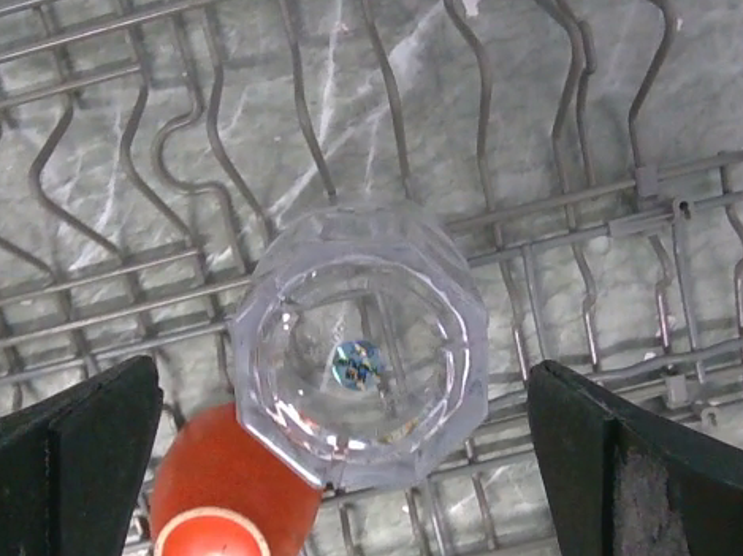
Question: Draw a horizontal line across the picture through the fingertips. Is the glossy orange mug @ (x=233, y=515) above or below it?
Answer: Below

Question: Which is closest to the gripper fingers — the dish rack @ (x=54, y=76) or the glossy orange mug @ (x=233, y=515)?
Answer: The glossy orange mug

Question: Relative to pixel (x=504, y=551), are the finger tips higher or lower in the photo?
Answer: Higher

